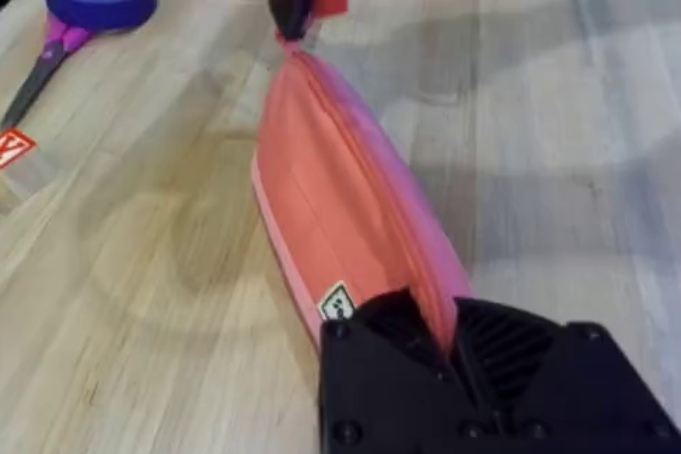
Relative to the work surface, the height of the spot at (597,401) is 0.160 metres.
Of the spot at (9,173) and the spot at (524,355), the spot at (9,173) is lower.
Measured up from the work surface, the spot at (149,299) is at 0.000 metres.
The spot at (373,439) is 0.165 metres above the work surface.
